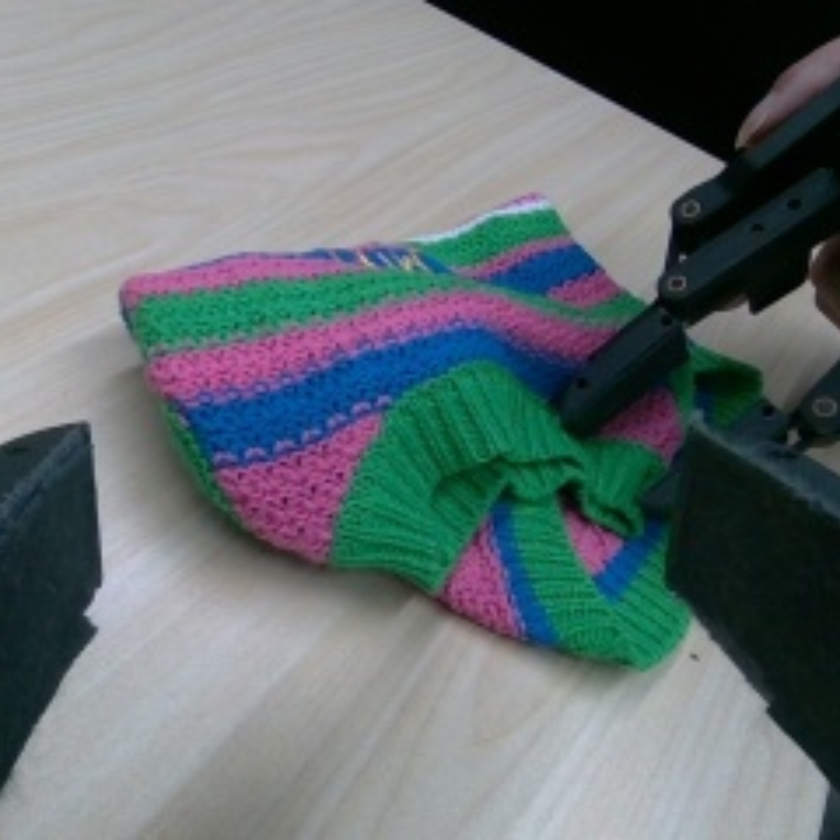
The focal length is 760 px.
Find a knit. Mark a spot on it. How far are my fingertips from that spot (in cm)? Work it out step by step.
Where the fingertips would meet: at (383, 470), depth ≈ 11.4 cm
Knit: at (358, 369), depth ≈ 18.3 cm
Forward = object depth − fingertip depth = 18.3 − 11.4 = 6.9 cm
Right of the fingertips ≈ 0.0 cm
Down from the fingertips ≈ -2.0 cm
Total distance = √(forward² + right² + down²) = √(6.9² + 0.0² + (-2.0)²) = 7.2 cm
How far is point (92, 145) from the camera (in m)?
0.272
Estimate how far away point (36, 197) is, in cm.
24.3
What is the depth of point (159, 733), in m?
0.142
